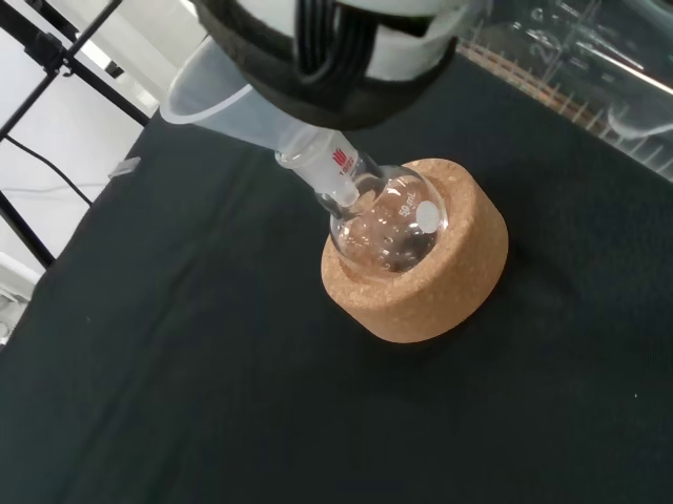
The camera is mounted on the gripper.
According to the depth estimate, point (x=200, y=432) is 328 millimetres from the camera.
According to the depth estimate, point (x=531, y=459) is 212 millimetres from the camera.
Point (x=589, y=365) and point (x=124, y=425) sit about 269 millimetres from each other.
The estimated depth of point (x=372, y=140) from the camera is 386 millimetres.
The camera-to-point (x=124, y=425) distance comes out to 376 millimetres.
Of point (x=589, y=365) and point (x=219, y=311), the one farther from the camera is point (x=219, y=311).
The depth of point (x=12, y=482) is 420 millimetres.
